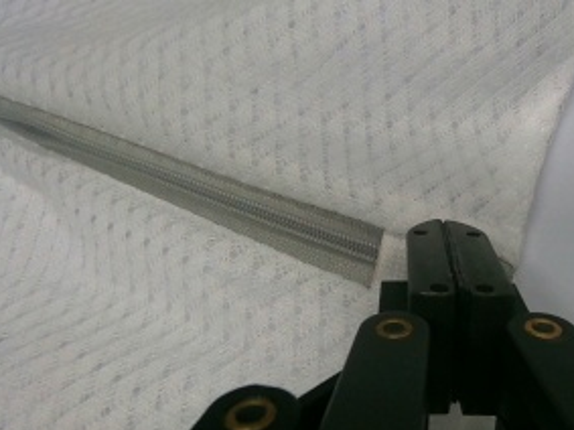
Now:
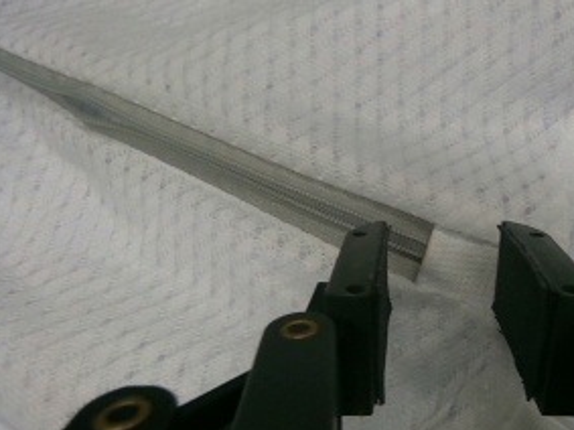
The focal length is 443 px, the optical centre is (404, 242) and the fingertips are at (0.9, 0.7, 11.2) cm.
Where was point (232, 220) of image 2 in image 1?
[183, 233]
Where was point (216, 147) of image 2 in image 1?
[162, 161]
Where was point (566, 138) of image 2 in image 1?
[517, 129]
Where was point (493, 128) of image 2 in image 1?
[442, 124]
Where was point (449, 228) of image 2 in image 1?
[397, 232]
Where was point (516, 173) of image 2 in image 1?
[465, 169]
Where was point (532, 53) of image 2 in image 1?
[476, 44]
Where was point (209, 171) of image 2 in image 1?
[160, 186]
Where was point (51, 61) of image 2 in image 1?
out of view
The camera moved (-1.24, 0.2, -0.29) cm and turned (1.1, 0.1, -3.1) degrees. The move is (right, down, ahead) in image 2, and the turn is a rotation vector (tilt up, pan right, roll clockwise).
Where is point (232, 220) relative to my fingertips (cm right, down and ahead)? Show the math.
In image 1: (183, 233)
Lens distortion: small
Corrected for the turn = (183, 233) rotated by (-1.1, -0.1, 3.1) degrees = (183, 230)
Disparity in x = 183 - 232 = -49 px
Pixels from centre = 183 - 404 = -221 px
Depth = (focal length * move right - pixels from centre * move ahead) / disparity = (443 * (-1.24) - (-221) * (-0.29)) / (-49) = (-549.32 - 64.09) / (-49) = -613.41 / (-49) = 12.5 cm
Right of the camera = (x - centre x) * depth / focal length = (232 - 404) * 12.5 / 443 = -4.9 cm
Down from the camera = (y - centre y) * depth / focal length = (220 - 242) * 12.5 / 443 = -0.6 cm
Offset = (right, down, depth) - fingertips = (-4.9, -0.6, 12.5) - (0.9, 0.7, 11.2) = (-5.8, -1.3, 1.3) cm
Would the fingertips close on that exact spot? no
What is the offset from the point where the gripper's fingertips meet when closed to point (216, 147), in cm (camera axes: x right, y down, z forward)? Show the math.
In image 1: (162, 161)
Lens distortion: small
Corrected for the turn = (162, 161) rotated by (-1.1, -0.1, 3.1) degrees = (166, 157)
Disparity in x = 166 - 216 = -50 px
Pixels from centre = 166 - 404 = -238 px
Depth = (focal length * move right - pixels from centre * move ahead) / disparity = (443 * (-1.24) - (-238) * (-0.29)) / (-50) = (-549.32 - 69.02) / (-50) = -618.34 / (-50) = 12.4 cm
Right of the camera = (x - centre x) * depth / focal length = (216 - 404) * 12.4 / 443 = -5.3 cm
Down from the camera = (y - centre y) * depth / focal length = (147 - 242) * 12.4 / 443 = -2.7 cm
Offset = (right, down, depth) - fingertips = (-5.3, -2.7, 12.4) - (0.9, 0.7, 11.2) = (-6.2, -3.4, 1.2) cm
Would the fingertips close on that exact spot? no
